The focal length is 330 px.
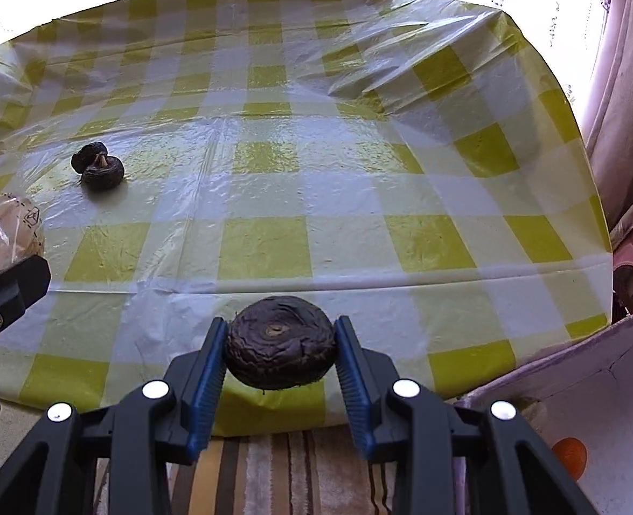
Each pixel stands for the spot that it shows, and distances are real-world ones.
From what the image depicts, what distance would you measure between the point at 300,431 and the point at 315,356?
0.078m

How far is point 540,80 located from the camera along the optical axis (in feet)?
0.817

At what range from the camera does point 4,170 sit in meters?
0.273

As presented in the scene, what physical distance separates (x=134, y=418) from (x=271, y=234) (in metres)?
0.168

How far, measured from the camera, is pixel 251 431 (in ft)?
0.476

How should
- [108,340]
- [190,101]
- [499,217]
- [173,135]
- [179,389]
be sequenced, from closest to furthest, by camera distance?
[179,389] → [108,340] → [499,217] → [173,135] → [190,101]

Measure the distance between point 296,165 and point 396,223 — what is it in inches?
4.01

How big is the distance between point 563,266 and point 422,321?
0.152m

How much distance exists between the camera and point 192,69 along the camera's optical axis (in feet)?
1.421

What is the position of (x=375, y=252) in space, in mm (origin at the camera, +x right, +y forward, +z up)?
(39, 216, 3)

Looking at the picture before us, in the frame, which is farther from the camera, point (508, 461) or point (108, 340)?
point (108, 340)

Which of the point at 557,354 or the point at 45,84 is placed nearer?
the point at 557,354

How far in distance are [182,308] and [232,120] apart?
0.246 m

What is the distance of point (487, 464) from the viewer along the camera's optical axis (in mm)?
60

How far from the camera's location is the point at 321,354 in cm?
10.5

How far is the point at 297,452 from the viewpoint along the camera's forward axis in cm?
14.5

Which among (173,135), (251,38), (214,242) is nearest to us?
(214,242)

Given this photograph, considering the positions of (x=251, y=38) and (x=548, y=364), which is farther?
(x=251, y=38)

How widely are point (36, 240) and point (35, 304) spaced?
0.102 meters

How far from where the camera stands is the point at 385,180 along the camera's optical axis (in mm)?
274

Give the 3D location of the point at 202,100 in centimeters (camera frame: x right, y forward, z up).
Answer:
(-14.7, 38.6, 20.9)

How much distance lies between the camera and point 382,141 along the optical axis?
324 mm

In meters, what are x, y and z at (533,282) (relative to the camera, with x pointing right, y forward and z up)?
(0.160, 0.206, -0.019)
